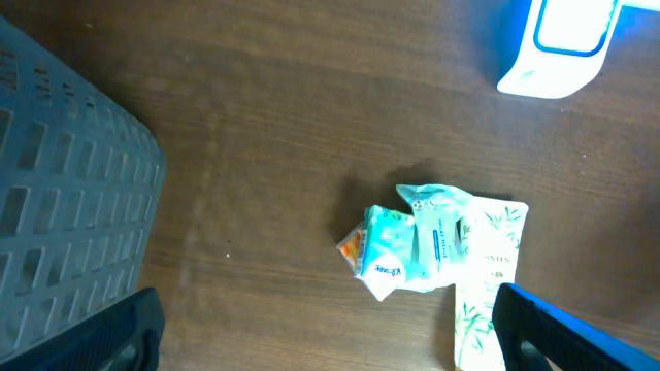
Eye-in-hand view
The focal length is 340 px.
Is distance camera to the spot at (253,184) smaller than 200 mm? Return JSON.

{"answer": false}

Say the depth of the spot at (250,129). Report lengths in millimetres. A rough figure will do. Return JSON.

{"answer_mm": 396}

How far apart are the spot at (186,45) and the spot at (494,253) in real space, point to point (millimetres)? A rough figure will do. Return JSON.

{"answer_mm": 429}

How far is the spot at (303,281) from me, looking through this camera (millimetres)? A rough figure will do. Return JSON.

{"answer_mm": 383}

